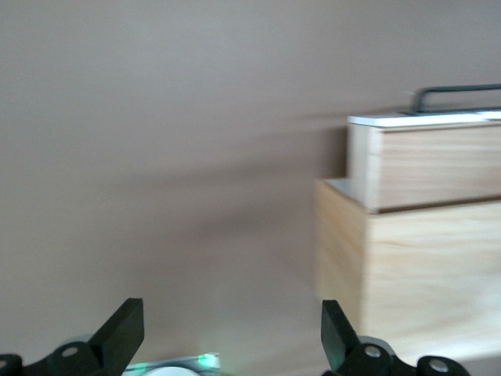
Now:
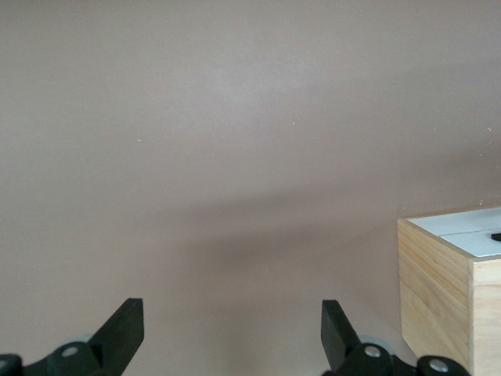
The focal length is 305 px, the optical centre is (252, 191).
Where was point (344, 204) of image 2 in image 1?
[266, 161]
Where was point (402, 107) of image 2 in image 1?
[330, 62]
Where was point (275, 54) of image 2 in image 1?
out of view
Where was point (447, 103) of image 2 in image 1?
[374, 63]
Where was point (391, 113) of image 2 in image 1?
[318, 67]
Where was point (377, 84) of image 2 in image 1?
[305, 34]
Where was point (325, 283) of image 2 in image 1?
[243, 241]
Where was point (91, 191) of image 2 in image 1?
out of view
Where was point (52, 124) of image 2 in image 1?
out of view
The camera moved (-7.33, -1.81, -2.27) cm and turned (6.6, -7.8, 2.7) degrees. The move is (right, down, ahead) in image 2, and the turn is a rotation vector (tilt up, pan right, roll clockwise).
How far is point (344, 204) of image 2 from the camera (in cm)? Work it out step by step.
Same point in image 1: (266, 161)
Lens distortion: small
Without the rotation = (266, 161) rotated by (-6.6, 7.8, -2.7) degrees = (307, 194)
Disparity in x = 307 - 344 = -37 px
Pixels from centre = 307 - 252 = 55 px
Depth = (focal length × move right - pixels from centre × move ahead) / disparity = (305 × (-7.33) - 55 × (-2.27)) / (-37) = (-2235.65 - (-124.85)) / (-37) = -2110.8 / (-37) = 57.0 cm
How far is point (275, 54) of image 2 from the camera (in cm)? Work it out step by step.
Same point in image 1: out of view, so can't triangulate
Depth ≈ 51.0 cm
